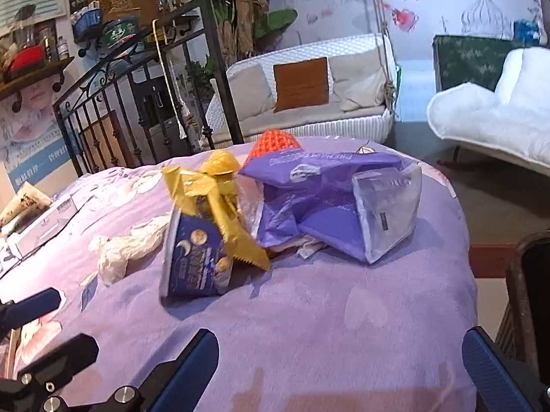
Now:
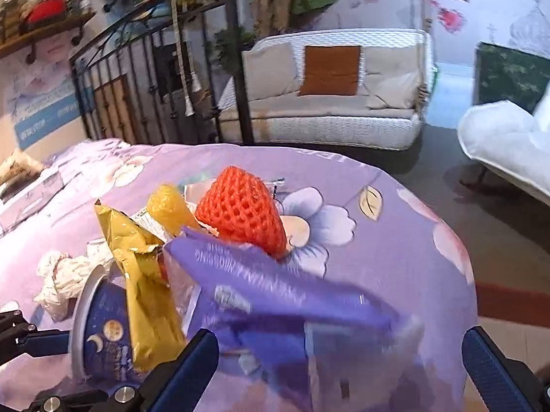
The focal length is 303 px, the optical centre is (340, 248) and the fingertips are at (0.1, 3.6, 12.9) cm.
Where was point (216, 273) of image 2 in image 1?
[289, 165]
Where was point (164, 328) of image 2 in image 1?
[240, 227]
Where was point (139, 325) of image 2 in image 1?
[224, 222]
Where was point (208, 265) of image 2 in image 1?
[282, 163]
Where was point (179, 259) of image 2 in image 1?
[253, 174]
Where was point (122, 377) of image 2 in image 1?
[203, 280]
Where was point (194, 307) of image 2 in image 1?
[260, 216]
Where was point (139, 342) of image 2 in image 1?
[227, 232]
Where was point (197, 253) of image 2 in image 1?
[272, 160]
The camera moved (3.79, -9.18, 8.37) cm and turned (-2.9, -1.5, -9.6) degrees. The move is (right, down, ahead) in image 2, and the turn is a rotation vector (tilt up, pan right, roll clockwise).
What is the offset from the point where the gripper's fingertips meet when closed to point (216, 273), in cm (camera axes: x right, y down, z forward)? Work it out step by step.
Same point in image 1: (289, 165)
Lens distortion: small
With the camera's turn undone = (289, 165) rotated by (2.9, 1.5, 9.6) degrees = (312, 142)
Parallax in y = 142 - 273 = -131 px
Pixels from centre = 142 - 248 = -106 px
Depth = (focal length · move down - pixels from centre · move ahead) / parallax = (303 · (-9.18) - (-106) · 8.37) / (-131) = (-2781.54 - (-887.22)) / (-131) = -1894.32 / (-131) = 14.5 cm
Right of the camera ≈ -6.3 cm
Down from the camera ≈ 1.3 cm
Offset = (right, down, depth) - fingertips = (-6.3, 1.3, 14.5) - (0.1, 3.6, 12.9) = (-6.4, -2.3, 1.6) cm
Is that point where the fingertips would close? no
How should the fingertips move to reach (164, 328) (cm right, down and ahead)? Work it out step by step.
Same point in image 1: (240, 227)
Lens distortion: too large to triangulate
Depth ≈ 15.9 cm
Right of the camera ≈ -10.9 cm
Down from the camera ≈ 5.0 cm
Offset = (right, down, depth) - fingertips = (-10.9, 5.0, 15.9) - (0.1, 3.6, 12.9) = (-11.0, 1.4, 3.0) cm
Is that point where the fingertips would close? no
